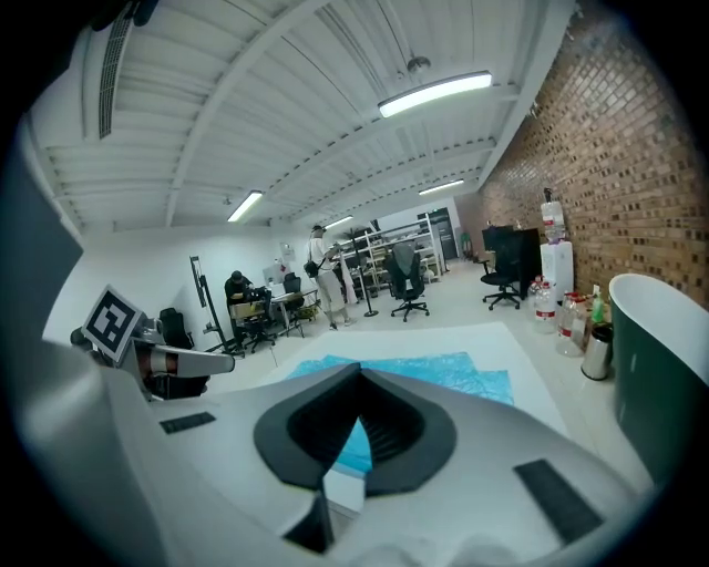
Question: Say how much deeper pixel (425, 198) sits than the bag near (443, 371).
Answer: 3.90 m

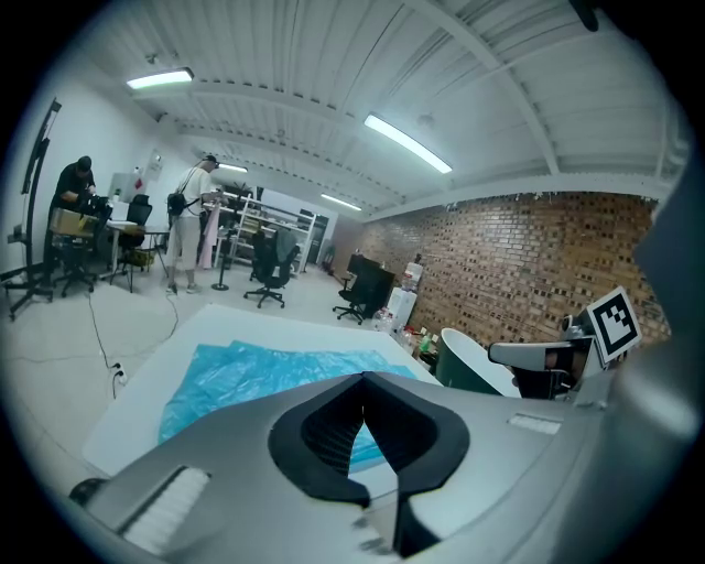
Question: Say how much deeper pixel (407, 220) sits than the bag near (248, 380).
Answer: 2.94 m

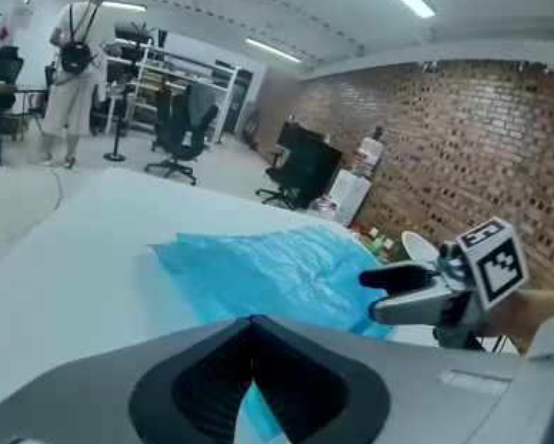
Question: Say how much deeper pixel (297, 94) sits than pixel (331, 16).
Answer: 2.22 m

